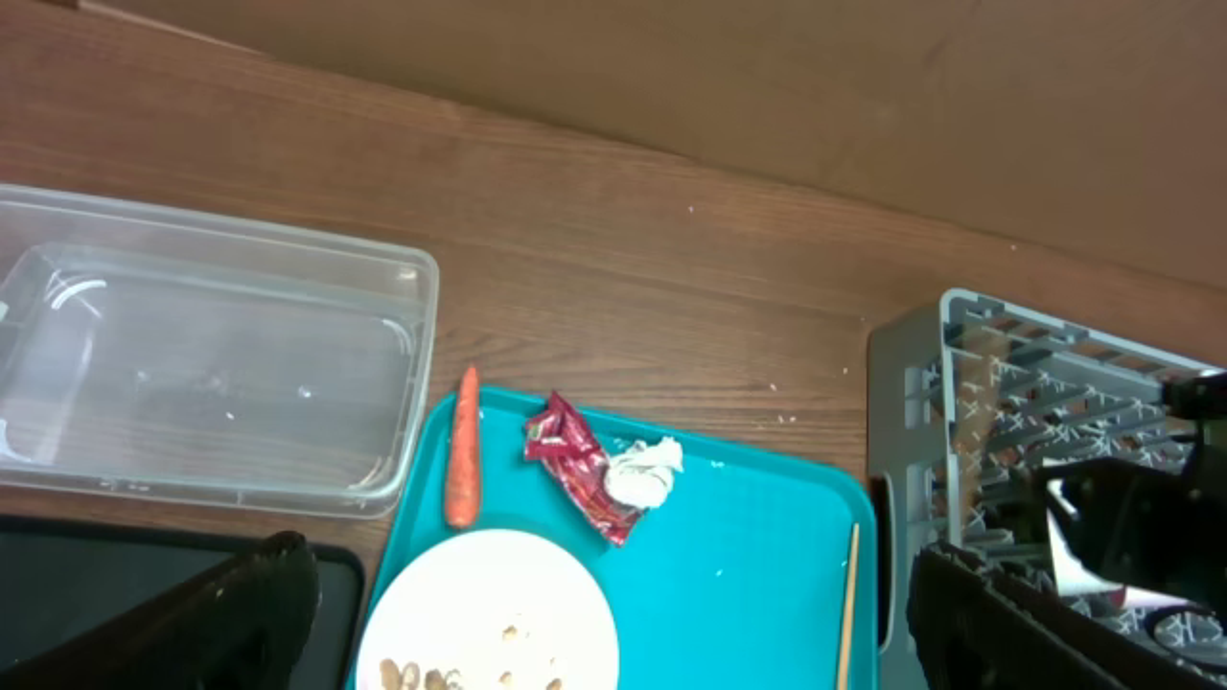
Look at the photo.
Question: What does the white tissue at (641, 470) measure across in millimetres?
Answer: ~56 mm

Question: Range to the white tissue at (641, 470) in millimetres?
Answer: ~517 mm

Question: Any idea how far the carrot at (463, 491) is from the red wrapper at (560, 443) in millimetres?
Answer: ~85 mm

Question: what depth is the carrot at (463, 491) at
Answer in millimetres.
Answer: ~480 mm

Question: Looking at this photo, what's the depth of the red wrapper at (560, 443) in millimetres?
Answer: ~509 mm

